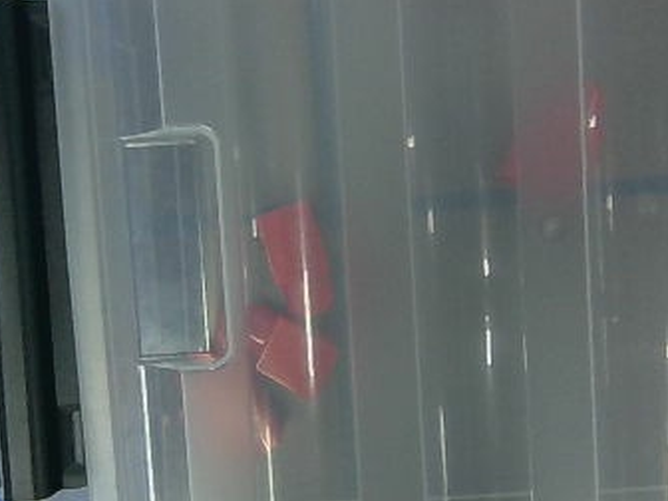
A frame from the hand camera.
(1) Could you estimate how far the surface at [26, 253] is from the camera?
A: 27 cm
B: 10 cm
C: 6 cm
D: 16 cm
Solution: A
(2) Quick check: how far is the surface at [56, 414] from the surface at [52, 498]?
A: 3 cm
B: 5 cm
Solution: A
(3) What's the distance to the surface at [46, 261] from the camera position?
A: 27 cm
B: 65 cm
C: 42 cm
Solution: A
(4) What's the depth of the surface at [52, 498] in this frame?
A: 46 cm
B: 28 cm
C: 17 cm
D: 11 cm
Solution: B
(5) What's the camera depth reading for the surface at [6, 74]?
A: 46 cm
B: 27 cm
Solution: B
